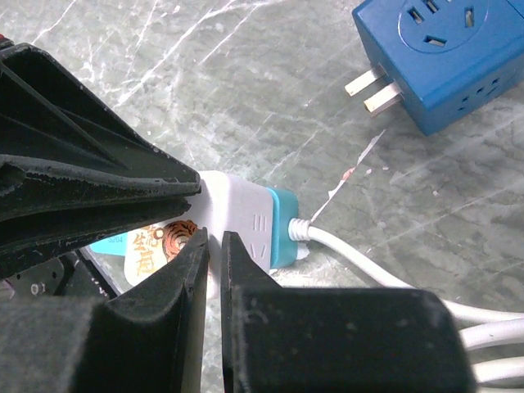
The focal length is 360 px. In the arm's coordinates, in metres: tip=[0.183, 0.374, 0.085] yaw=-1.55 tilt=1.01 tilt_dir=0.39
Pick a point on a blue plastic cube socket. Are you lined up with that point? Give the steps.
Blue plastic cube socket: at (458, 48)
Where the gripper would land if lowered straight down: (252, 234)
Gap right in the image ≈ 0.088 m
Gap up in the image ≈ 0.071 m
Image right, in the arm's axes = (cos(yaw), sin(yaw)) = (cos(-1.55), sin(-1.55)) = (0.021, -1.000)
Image up, in the arm's axes = (-sin(yaw), cos(yaw)) = (1.000, 0.021)
Move = gap right * image right + gap up * image up = 0.088 * (0.021, -1.000) + 0.071 * (1.000, 0.021) = (0.073, -0.087) m
Target = tip + move = (0.183, 0.374) + (0.073, -0.087) = (0.256, 0.287) m
Length of the move = sqrt(0.073^2 + (-0.087)^2) = 0.114 m
Lined up (within 0.02 m)? 0.114 >= 0.02, so no
